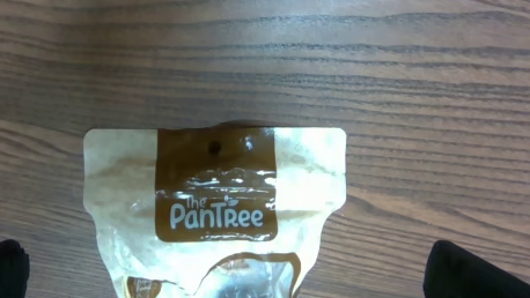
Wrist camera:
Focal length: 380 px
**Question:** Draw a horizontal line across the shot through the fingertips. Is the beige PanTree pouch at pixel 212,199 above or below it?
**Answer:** above

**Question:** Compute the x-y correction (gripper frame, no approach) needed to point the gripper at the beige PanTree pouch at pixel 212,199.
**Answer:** left 0.3 cm, then down 5.7 cm

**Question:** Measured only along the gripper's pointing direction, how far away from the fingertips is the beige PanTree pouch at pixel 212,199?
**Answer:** 10.3 cm

